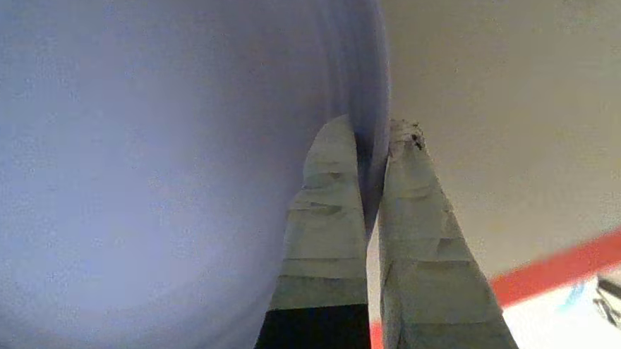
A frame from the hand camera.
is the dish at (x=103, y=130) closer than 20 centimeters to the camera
yes
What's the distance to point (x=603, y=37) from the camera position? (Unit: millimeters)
It's roughly 130 millimeters from the lens.
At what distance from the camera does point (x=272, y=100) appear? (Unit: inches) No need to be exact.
About 6 inches from the camera.
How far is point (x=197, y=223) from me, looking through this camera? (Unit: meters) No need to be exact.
Approximately 0.16 meters.
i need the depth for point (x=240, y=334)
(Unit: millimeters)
Roughly 156 millimeters from the viewpoint.
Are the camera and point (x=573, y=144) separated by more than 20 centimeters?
no
